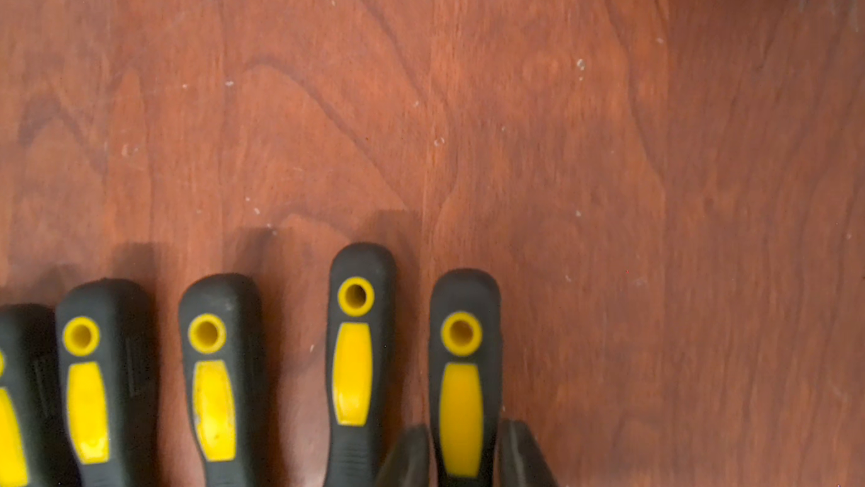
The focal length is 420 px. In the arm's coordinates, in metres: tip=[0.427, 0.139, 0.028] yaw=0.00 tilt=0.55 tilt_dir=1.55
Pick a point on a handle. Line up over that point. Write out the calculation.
Handle: pixel (464, 406)
Where the gripper would land: (477, 454)
Gap right in the image ≈ -0.002 m
Gap up in the image ≈ 0.013 m
Image right, in the arm's axes = (cos(yaw), sin(yaw)) = (cos(0.00), sin(0.00)) = (1.000, 0.000)
Image up, in the arm's axes = (-sin(yaw), cos(yaw)) = (0.000, 1.000)
Move = gap right · image right + gap up · image up = -0.002 · (1.000, 0.000) + 0.013 · (0.000, 1.000) = (-0.002, 0.013) m
Goal = tip + move = (0.427, 0.139) + (-0.002, 0.013) = (0.425, 0.152) m
Length of the move = √((-0.002)² + 0.013²) = 0.013 m
Lined up before the move (within 0.02 m)? 0.013 < 0.02, so yes
